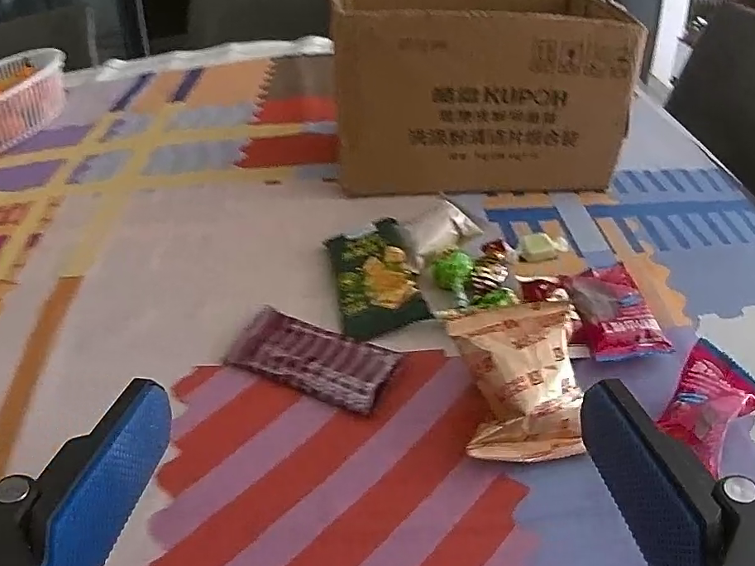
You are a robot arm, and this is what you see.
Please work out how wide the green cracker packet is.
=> Looks like 49 mm.
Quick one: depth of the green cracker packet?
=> Somewhere near 305 mm.
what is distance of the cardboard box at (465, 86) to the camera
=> Approximately 347 mm.
